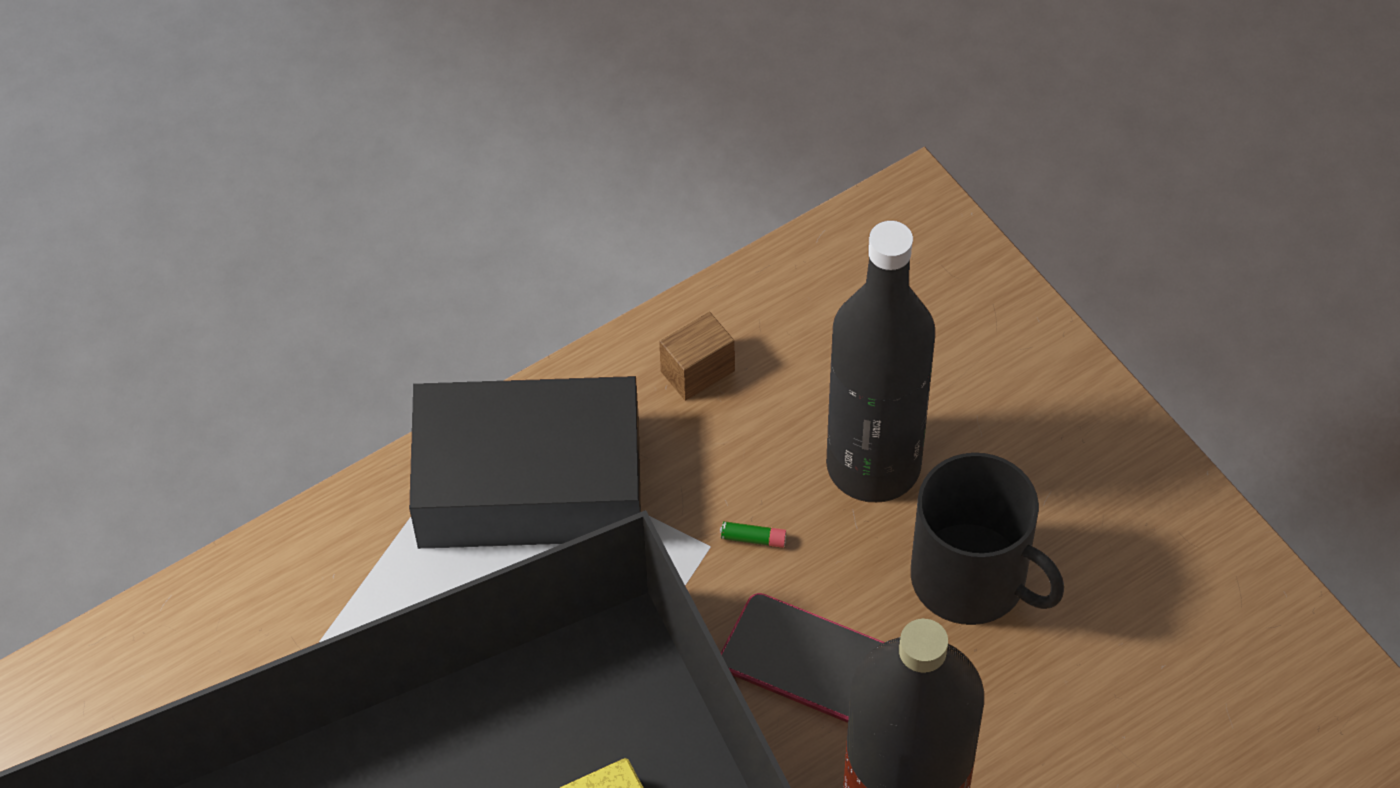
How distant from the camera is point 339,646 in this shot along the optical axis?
190.7 cm

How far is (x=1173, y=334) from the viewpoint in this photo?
2.96m

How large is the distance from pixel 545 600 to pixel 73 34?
1.52 metres

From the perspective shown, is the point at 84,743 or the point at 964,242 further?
the point at 964,242

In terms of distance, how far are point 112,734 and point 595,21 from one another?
1550mm

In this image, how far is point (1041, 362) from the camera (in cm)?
216.2

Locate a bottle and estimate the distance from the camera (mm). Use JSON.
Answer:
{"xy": [914, 713], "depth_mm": 1704}

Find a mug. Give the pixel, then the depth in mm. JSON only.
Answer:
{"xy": [978, 522], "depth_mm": 2072}

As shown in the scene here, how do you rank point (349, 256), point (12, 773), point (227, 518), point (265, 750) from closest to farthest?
1. point (12, 773)
2. point (265, 750)
3. point (227, 518)
4. point (349, 256)

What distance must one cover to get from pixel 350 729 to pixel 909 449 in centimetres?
47.4

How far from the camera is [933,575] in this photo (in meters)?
1.99

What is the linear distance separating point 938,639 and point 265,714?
541 millimetres

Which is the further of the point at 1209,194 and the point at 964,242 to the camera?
the point at 1209,194

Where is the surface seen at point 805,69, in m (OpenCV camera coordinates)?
(0.126, -0.388, 3.179)

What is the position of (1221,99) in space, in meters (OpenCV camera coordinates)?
(0.617, -0.348, 3.145)

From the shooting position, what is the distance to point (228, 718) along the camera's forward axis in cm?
192.0

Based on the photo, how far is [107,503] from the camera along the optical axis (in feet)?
9.41

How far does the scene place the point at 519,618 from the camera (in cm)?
199.2

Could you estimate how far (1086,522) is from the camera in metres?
2.08
